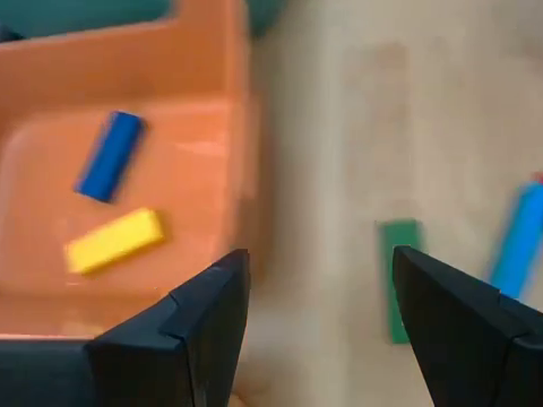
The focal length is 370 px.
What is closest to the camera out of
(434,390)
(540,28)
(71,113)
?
(434,390)

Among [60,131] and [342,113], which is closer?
[342,113]

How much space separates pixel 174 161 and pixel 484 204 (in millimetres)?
223

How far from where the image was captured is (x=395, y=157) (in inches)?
9.86

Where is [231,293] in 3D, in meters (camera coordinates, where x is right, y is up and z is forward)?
(-0.009, -0.020, 0.083)

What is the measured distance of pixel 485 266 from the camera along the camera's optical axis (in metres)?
0.221

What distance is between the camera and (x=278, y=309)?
24.5 centimetres

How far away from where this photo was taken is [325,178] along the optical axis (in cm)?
25.9

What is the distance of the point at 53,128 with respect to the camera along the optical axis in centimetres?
32.1

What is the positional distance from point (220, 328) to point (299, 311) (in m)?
0.175

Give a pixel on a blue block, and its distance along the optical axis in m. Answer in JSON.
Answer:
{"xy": [108, 155], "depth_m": 0.287}

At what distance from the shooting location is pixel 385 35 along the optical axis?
274 mm

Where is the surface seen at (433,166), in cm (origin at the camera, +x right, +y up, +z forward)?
(11.0, 2.5, 24.3)

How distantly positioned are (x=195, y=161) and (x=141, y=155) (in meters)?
0.047

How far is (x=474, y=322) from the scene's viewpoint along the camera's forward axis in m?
0.067

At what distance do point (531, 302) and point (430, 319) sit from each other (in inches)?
6.94

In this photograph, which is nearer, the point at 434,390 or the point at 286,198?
the point at 434,390

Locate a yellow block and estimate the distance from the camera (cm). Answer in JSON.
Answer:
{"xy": [115, 240], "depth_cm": 26.7}

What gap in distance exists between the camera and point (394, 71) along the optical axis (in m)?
0.266

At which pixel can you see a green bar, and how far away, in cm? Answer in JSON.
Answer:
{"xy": [399, 235], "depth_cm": 22.4}
